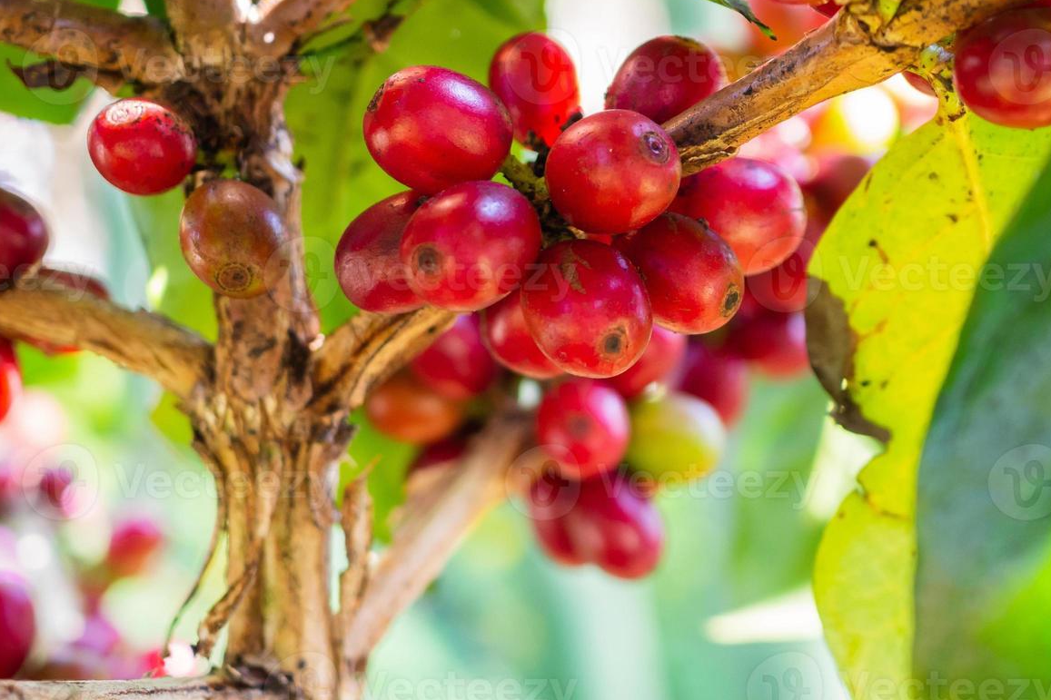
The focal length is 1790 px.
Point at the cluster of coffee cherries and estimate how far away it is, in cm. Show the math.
Position in the image: (575, 273)
Edges: (447, 69), (683, 478)
Span in pixels = sqrt((683 - 447)^2 + (478 - 69)^2) = 472 px
Physical span ≈ 5.1 cm
Depth = focal length * physical span / span in pixels = 1790 * 5.1 / 472 = 19.3 cm
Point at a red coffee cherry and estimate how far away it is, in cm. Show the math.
Position in the image: (437, 129)
Edges: (364, 116), (511, 142)
Span in pixels = sqrt((511 - 364)^2 + (142 - 116)^2) = 149 px
Physical span ≈ 1.5 cm
Depth = focal length * physical span / span in pixels = 1790 * 1.5 / 149 = 18.0 cm
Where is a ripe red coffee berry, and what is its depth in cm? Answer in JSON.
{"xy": [1026, 66], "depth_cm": 16.8}
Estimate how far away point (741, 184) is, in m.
0.196
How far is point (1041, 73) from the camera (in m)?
0.168
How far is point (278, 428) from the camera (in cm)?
21.3
